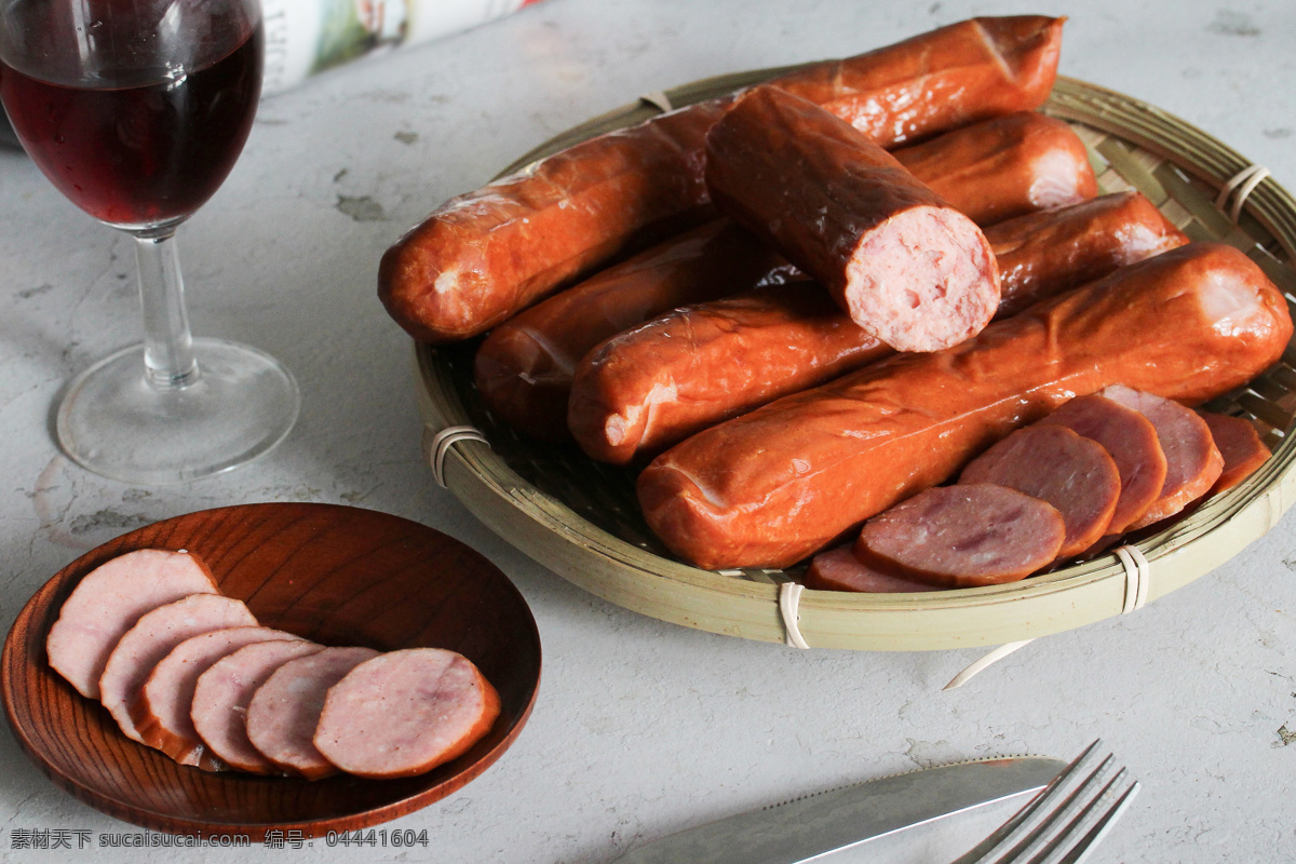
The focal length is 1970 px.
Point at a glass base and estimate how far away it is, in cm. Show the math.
Pixel: (176, 415)
Edge pixels: (59, 433), (298, 396)
Apparent span = sqrt((298 - 59)^2 + (433 - 396)^2) = 242 px
Physical span ≈ 6.5 cm
Distance from the camera = focal length * physical span / apparent span = 1970 * 6.5 / 242 = 52.9 cm
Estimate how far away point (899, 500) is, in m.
0.48
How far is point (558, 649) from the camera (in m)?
0.48
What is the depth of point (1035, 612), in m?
0.45
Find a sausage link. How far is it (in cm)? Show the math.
Pixel: (669, 187)
Edge pixels: (378, 296), (1057, 26)
Apparent span = sqrt((1057 - 378)^2 + (296 - 26)^2) = 731 px
Physical span ≈ 19.6 cm
Distance from the camera = focal length * physical span / apparent span = 1970 * 19.6 / 731 = 52.8 cm
